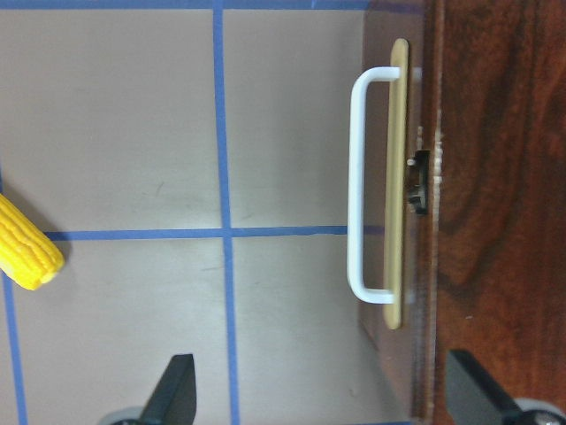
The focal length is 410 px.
I need to line up with the corn. How far sideways? [mm]
=> 266 to the left
Work out how far the gripper fingertips are from the white handle at <386, 74>. [mm] Digits only.
=> 204
If the gripper moves 200 mm in the direction it points, is it still short of the corn, or not?
=> yes
